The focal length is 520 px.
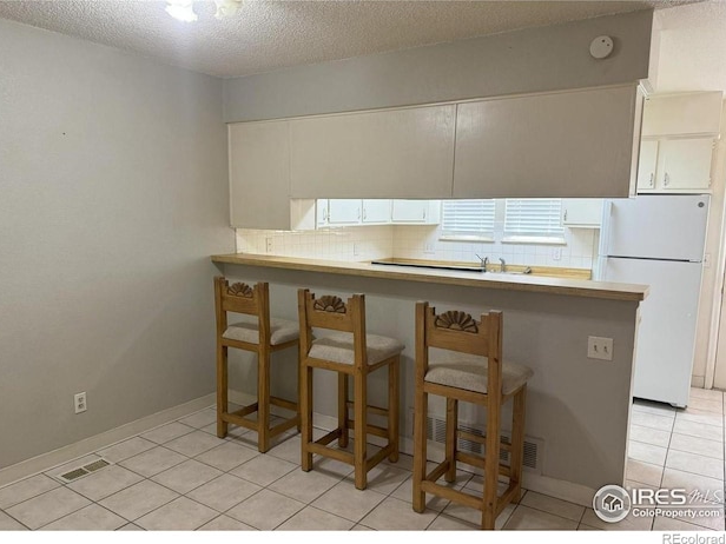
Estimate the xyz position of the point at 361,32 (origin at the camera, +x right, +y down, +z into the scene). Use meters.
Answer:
(-0.01, -1.26, 2.74)

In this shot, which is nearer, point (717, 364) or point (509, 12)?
point (509, 12)

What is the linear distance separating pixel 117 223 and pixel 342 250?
2.21m

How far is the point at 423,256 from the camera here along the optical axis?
5702 millimetres

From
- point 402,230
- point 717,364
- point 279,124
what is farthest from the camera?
point 402,230

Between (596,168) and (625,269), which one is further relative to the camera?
(625,269)

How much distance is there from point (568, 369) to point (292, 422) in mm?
1698

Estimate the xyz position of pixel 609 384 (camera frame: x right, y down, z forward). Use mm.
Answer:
(1207, 550, 2564)

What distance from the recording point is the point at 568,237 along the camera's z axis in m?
4.90

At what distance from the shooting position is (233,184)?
12.8 feet

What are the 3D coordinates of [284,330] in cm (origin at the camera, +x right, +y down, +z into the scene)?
(-49, 36, 325)

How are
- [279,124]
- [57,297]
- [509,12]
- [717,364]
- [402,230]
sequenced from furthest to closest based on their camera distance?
[402,230] → [717,364] → [279,124] → [57,297] → [509,12]

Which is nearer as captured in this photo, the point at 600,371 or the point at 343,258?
the point at 600,371

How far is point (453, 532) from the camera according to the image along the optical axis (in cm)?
239

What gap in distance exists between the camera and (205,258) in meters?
3.78

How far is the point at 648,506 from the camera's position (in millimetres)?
2628

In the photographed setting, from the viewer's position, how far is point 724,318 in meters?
4.39

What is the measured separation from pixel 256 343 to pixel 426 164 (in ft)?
4.83

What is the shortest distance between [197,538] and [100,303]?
1553 mm

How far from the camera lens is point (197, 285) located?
3.74m

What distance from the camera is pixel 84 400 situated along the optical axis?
3114 millimetres

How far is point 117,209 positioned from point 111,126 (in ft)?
1.61

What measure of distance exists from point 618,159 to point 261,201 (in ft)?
7.64
